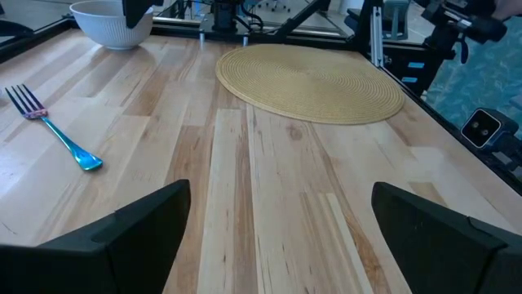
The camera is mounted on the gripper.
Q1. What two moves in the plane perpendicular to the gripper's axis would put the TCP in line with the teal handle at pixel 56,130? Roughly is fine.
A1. 262 mm to the left, 32 mm down

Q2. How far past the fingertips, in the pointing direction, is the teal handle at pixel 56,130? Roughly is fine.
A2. 210 mm

